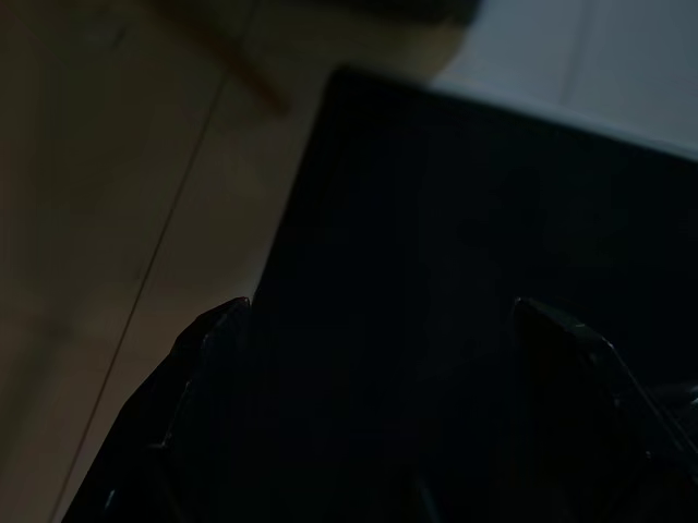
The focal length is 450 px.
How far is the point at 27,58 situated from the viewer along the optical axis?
862mm

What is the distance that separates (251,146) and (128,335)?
0.379 meters

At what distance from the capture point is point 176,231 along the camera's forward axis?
2.478 ft

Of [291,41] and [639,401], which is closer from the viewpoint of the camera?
[639,401]

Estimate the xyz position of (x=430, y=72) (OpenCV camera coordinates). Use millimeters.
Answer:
(139, -357, 841)

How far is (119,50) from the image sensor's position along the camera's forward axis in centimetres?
85.6

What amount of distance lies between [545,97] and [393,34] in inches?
12.33

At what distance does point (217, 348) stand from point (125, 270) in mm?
747

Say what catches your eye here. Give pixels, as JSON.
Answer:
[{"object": "black mat", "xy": [468, 217]}]

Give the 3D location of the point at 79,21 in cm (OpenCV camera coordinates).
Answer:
(-55.1, -47.5, 87.2)

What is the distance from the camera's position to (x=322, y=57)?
0.856 meters

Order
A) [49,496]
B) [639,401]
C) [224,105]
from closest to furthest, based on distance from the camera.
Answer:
[639,401]
[49,496]
[224,105]

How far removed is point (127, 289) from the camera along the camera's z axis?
732 mm

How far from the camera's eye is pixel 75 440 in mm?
667

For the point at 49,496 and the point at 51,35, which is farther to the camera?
the point at 51,35

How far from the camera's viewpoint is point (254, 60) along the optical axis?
85.8 centimetres

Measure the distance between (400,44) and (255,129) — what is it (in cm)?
32.8

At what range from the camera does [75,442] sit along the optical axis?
26.19 inches
